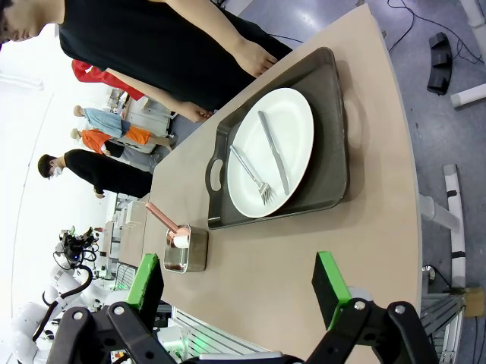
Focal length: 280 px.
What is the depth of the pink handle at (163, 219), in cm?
74.2
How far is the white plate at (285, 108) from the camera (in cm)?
52.9
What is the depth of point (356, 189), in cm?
36.1
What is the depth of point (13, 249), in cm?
361.9
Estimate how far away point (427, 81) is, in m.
1.102
